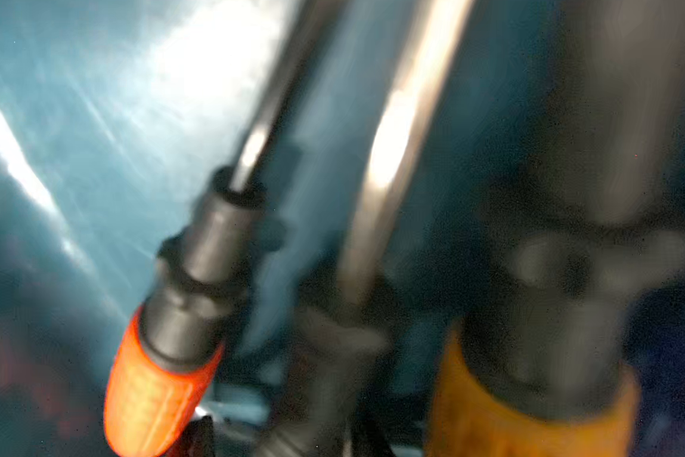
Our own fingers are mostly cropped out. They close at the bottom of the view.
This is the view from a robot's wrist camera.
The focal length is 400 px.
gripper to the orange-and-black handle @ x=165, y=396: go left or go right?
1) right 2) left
2)
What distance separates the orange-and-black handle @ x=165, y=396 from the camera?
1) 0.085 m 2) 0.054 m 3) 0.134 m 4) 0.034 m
1)
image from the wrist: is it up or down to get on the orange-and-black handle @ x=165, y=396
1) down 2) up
2)
